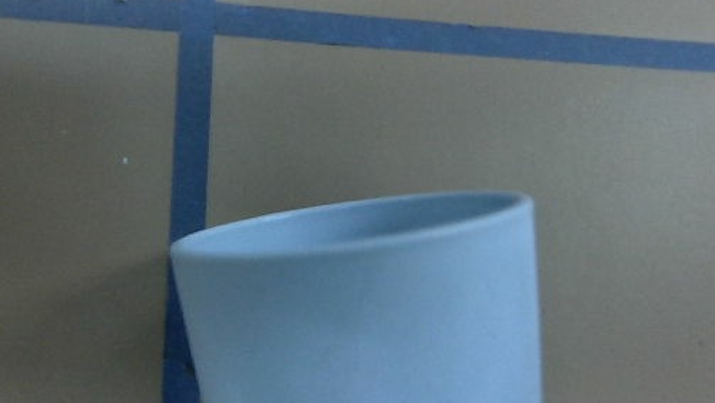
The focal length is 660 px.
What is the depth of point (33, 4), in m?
0.186
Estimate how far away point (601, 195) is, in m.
0.206
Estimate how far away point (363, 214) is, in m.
0.191
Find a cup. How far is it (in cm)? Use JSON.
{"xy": [366, 368], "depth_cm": 15.5}
